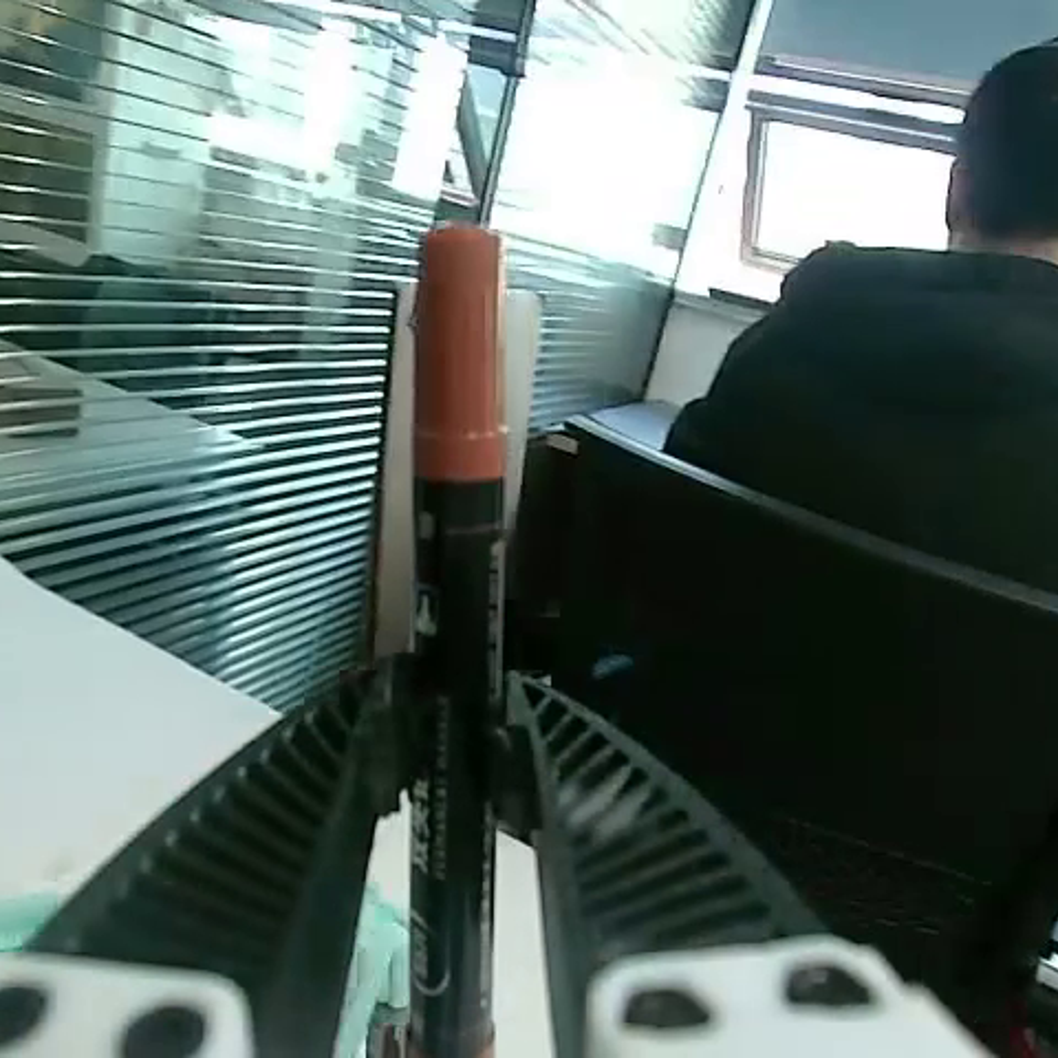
The reddish-brown cap has a width of 0.010 m.
When the black chair and the reddish-brown cap are compared by camera distance, the farther is the black chair.
In the real world, the longest dimension of the reddish-brown cap is about 0.029 m.
